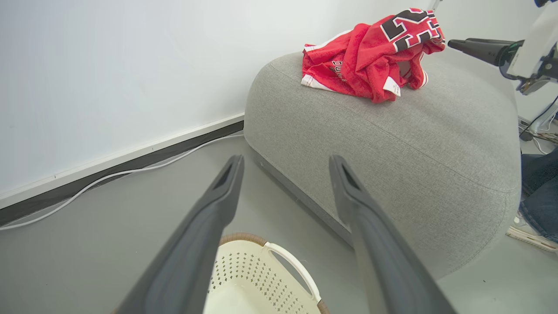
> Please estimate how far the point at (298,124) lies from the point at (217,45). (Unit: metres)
Around 0.295m
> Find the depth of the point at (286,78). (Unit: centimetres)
Around 41.9cm
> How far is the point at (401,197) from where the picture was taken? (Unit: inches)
Around 12.2in
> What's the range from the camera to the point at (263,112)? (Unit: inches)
Around 18.0in
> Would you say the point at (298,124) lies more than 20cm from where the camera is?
Yes
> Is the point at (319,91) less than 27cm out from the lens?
No
